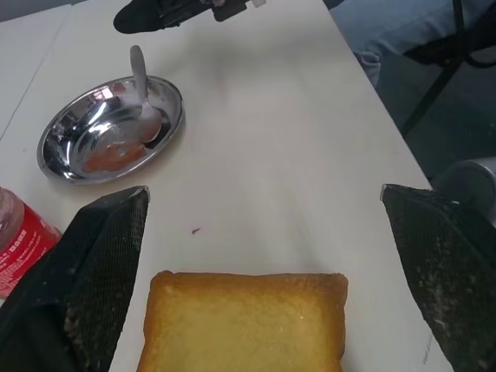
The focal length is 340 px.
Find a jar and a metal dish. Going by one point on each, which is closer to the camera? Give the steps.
Jar: at (5, 238), depth: about 20.6 cm
Metal dish: at (97, 127), depth: about 34.5 cm
Compare the depths: 20.6 < 34.5
Closer to the camera: jar
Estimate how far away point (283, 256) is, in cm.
23.4
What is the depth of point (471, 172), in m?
0.349
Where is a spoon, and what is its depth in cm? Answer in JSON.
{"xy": [152, 120], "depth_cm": 33.6}
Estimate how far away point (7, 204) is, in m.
0.210
